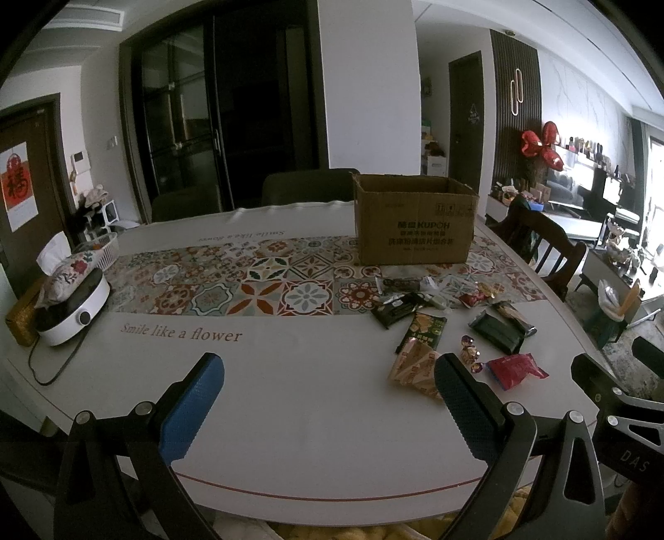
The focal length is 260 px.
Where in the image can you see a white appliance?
[68,307]

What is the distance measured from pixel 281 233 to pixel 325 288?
0.287 metres

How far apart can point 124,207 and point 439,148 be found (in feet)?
13.266

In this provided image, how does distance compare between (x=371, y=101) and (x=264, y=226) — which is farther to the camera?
(x=371, y=101)

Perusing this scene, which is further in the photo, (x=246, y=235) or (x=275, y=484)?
(x=246, y=235)

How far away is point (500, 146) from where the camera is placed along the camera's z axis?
1904mm

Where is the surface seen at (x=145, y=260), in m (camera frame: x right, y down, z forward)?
(-0.544, -0.066, 0.616)

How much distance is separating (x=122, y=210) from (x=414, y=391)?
7.763ft

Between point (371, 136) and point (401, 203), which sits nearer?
point (401, 203)

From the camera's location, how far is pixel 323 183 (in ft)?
2.884

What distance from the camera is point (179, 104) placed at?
4.241 ft

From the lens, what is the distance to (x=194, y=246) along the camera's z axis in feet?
2.125

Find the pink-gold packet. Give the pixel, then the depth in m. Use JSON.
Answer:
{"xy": [416, 366], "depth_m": 0.262}

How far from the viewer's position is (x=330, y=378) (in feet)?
0.963

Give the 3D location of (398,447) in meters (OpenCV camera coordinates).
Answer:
(0.070, 0.166, 0.212)

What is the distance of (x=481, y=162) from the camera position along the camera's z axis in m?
2.258

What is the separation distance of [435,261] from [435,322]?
0.604ft

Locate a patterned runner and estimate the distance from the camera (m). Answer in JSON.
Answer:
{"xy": [250, 281], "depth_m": 0.479}

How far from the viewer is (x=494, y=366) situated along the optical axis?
26.4 centimetres

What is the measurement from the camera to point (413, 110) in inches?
49.60
